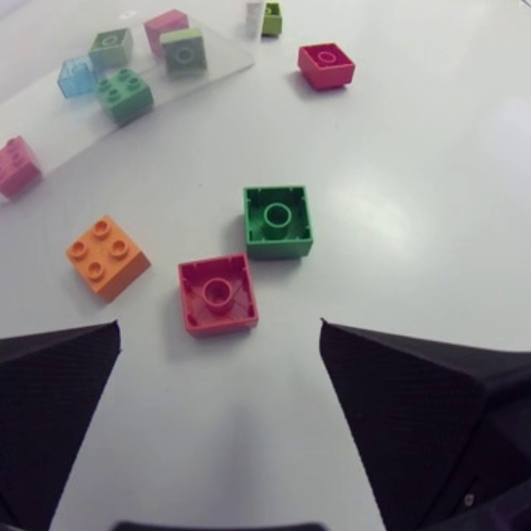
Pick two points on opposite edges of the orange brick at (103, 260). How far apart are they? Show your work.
Real size ≈ 3.1 cm
Edge pixels: (83, 280), (129, 237)
Size in pixels = √((129 − 83)² + (280 − 237)²) = 63 px
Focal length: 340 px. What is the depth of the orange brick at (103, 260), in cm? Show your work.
Depth = focal length × real size ÷ size in pixels = 340 × 3.1 ÷ 63 = 16.7 cm
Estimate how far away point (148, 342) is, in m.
0.162
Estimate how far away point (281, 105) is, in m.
0.221
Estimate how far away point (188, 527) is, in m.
0.121
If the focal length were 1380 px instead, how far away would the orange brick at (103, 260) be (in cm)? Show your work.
Depth = focal length × real size ÷ size in pixels = 1380 × 3.1 ÷ 63 = 67.9 cm
